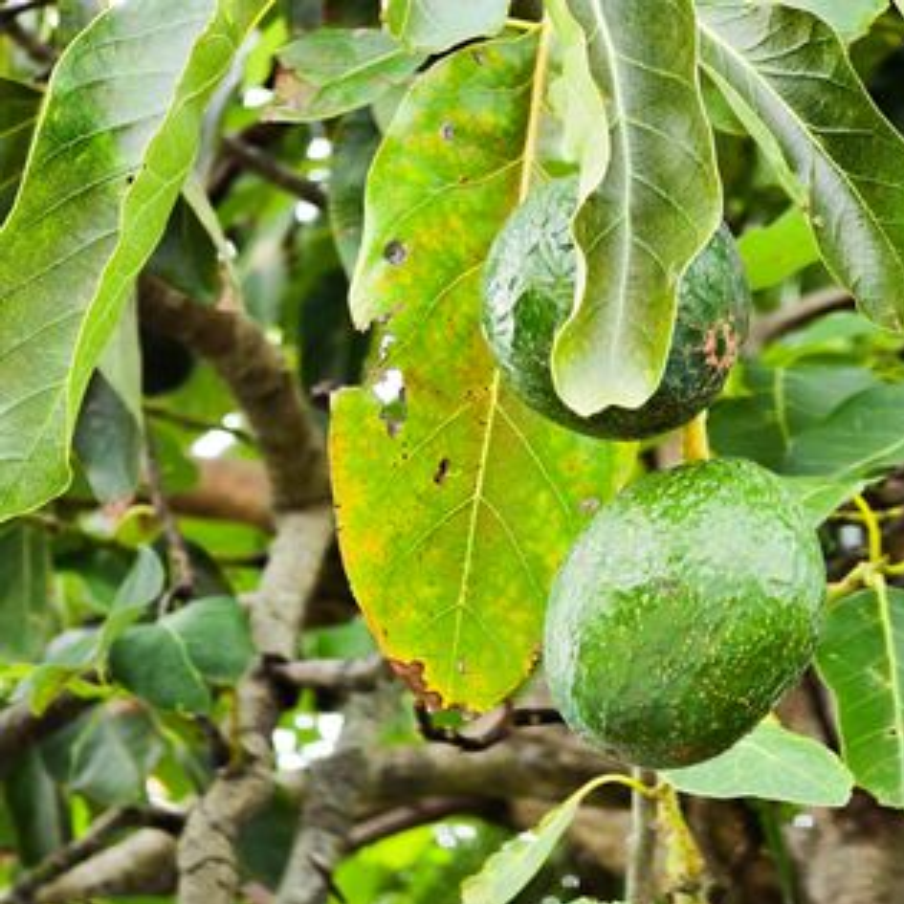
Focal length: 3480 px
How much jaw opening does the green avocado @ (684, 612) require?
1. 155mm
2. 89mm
2. 89mm
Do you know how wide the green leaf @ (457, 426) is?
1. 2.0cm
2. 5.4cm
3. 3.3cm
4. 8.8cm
4. 8.8cm
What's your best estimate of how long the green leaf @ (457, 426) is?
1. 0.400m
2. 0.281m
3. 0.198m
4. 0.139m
3. 0.198m
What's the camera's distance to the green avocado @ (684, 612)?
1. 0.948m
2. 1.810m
1. 0.948m
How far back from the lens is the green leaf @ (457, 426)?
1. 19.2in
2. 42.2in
2. 42.2in
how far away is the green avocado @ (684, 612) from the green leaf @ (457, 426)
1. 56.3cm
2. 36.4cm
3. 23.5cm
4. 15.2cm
4. 15.2cm
